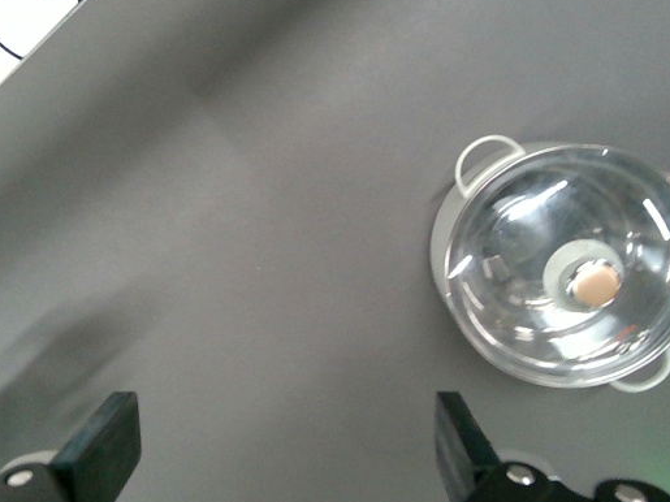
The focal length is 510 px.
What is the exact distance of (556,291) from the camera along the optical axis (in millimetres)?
467

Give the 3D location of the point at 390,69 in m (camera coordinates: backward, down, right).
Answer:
(-0.600, -0.218, 0.067)

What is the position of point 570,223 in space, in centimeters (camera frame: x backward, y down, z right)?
(-59.4, -3.3, 27.3)

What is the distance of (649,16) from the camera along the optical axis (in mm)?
570

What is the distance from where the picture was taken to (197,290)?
66.7cm

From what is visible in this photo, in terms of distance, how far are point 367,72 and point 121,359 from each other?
1.663 feet

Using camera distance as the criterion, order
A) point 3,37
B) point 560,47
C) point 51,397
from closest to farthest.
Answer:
point 560,47 < point 3,37 < point 51,397

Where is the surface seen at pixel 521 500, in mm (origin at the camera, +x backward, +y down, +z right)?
(-100, 48, 36)

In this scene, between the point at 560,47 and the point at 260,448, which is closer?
the point at 560,47

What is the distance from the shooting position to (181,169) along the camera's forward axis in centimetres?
63.9

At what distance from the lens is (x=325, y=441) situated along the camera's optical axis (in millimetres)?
692

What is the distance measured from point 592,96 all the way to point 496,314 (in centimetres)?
27.6

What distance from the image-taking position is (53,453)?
0.730 metres

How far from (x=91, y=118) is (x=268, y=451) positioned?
0.508 meters

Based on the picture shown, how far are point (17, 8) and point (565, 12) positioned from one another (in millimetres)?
678

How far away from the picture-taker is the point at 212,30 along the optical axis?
60.6cm

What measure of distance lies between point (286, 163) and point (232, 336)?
24.2 centimetres

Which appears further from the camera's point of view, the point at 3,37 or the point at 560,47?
the point at 3,37

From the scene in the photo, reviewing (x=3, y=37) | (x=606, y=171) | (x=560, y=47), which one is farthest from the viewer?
(x=3, y=37)

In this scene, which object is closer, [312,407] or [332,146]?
[332,146]

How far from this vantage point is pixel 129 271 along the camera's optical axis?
669 millimetres

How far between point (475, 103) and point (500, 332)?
0.878 ft

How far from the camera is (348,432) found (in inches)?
27.05
